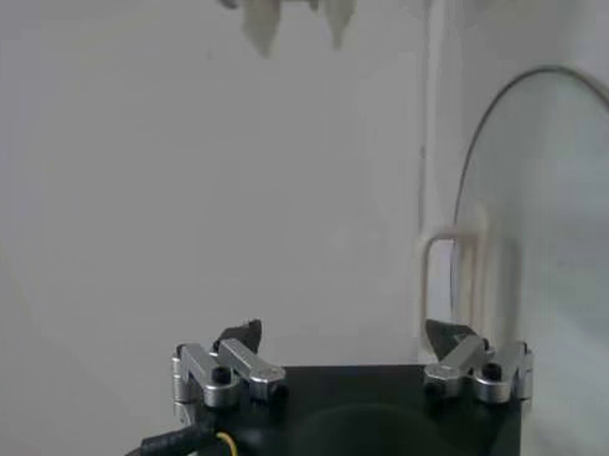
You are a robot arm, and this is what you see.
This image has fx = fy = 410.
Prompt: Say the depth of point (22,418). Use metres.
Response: Approx. 0.667 m

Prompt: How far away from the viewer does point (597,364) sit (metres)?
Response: Approx. 0.198 m

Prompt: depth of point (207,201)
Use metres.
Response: Approx. 0.629 m

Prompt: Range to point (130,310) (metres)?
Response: Approx. 0.648 m

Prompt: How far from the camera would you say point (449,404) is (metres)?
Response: Approx. 0.147 m

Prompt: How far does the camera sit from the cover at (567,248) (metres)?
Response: Approx. 0.225 m

